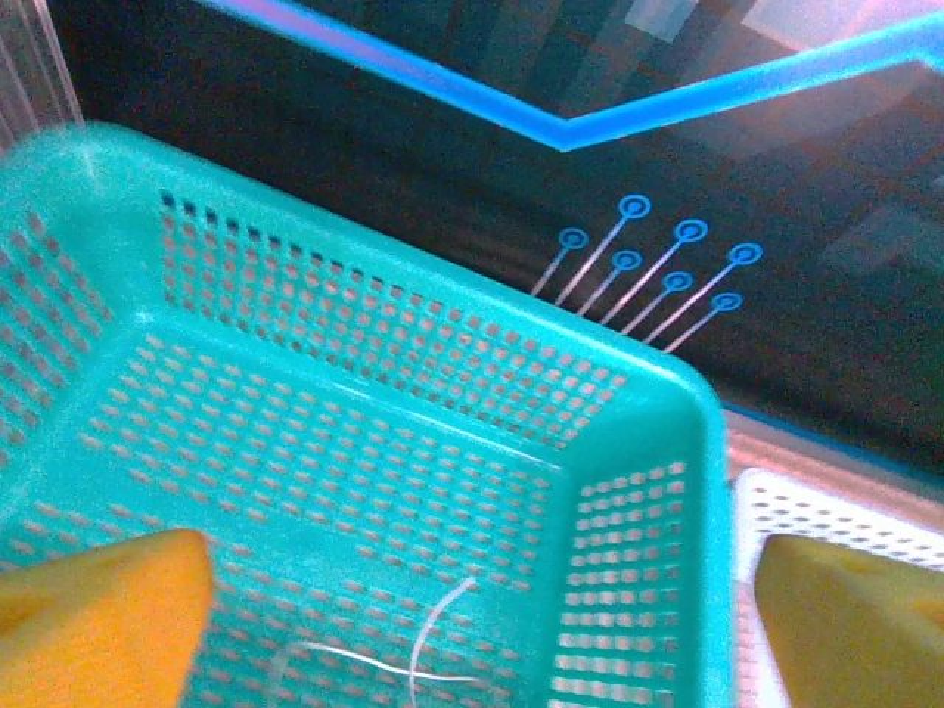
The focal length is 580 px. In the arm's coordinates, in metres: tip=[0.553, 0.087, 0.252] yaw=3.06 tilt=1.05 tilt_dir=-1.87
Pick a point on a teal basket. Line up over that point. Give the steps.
Teal basket: pixel (444, 282)
Spot straight below the gripper: (320, 647)
Error right in the image ~ 0.025 m
Error up in the image ~ 0.155 m
Image right, in the arm's axes = (cos(yaw), sin(yaw)) = (cos(3.06), sin(3.06)) = (-0.997, 0.082)
Image up, in the arm's axes = (-sin(yaw), cos(yaw)) = (-0.082, -0.997)
Move = error right * image right + error up * image up = 0.025 * (-0.997, 0.082) + 0.155 * (-0.082, -0.997) = (-0.038, -0.152) m
New position = tip + move = (0.553, 0.087) + (-0.038, -0.152) = (0.515, -0.065) m
Length of the move = sqrt((-0.038)**2 + (-0.152)**2) = 0.157 m
Lined up before the move (within 0.02 m)? 0.157 >= 0.02, so no
